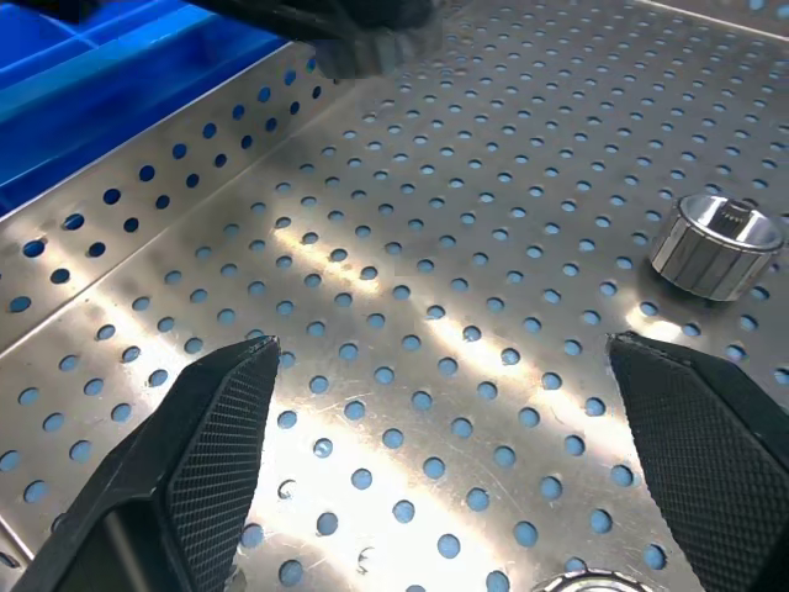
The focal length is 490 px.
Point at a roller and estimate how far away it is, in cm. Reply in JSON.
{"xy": [716, 246], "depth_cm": 16.3}
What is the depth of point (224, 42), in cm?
21.1
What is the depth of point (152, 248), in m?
0.20
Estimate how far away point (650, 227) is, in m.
0.21
